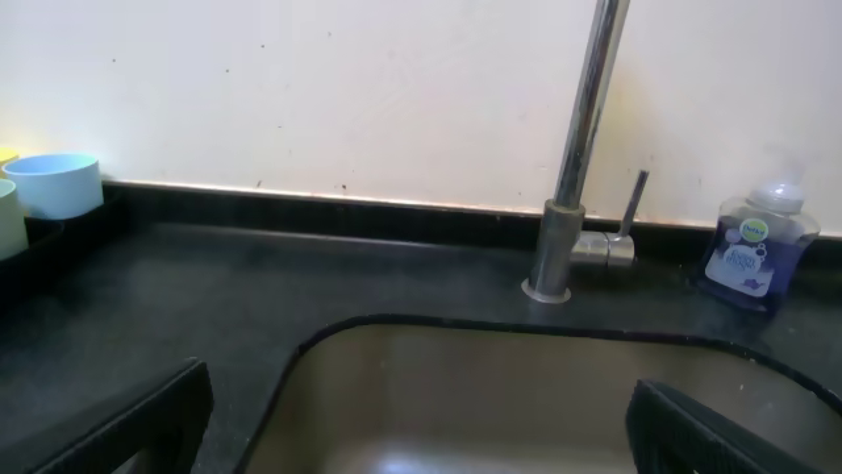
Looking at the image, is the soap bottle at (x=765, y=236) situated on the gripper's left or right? Right, that's it.
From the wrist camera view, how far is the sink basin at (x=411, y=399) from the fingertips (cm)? Estimated at 31.9cm.
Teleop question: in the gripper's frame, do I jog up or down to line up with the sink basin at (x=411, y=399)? Move the gripper down.
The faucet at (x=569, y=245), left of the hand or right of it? Right, I think.
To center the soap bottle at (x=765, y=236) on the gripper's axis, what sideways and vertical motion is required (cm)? Move 30.9cm right and 10.4cm down.
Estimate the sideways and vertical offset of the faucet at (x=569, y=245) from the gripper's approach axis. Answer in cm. You'd move 12.5cm right and 10.4cm down.
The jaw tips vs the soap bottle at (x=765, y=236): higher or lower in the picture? The jaw tips are lower in the picture.
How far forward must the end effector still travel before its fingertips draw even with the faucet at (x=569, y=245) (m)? 0.260m ahead.
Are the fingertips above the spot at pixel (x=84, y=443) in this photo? Yes.
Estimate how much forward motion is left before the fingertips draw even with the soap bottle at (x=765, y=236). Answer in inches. The soap bottle at (x=765, y=236): 11.0in.
